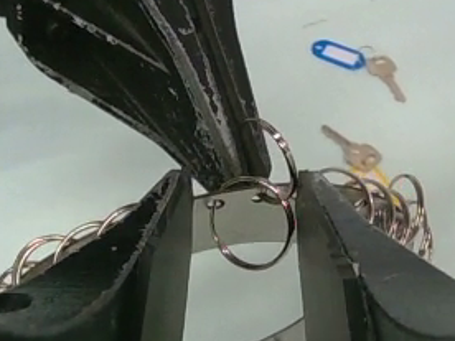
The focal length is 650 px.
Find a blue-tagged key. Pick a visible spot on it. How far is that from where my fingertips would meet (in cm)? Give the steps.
Where the fingertips would meet: pixel (242, 184), depth ≈ 14.9 cm
Blue-tagged key: pixel (333, 53), depth ≈ 56.6 cm
Ahead = object depth − fingertip depth = 56.6 − 14.9 = 41.7 cm
Right of the fingertips ≈ 7.6 cm
Down from the fingertips ≈ -6.7 cm
Total distance = √(ahead² + right² + down²) = √(41.7² + 7.6² + (-6.7)²) = 42.9 cm
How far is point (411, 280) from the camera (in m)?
0.083
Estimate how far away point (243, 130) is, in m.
0.161
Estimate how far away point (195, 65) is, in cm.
15.5
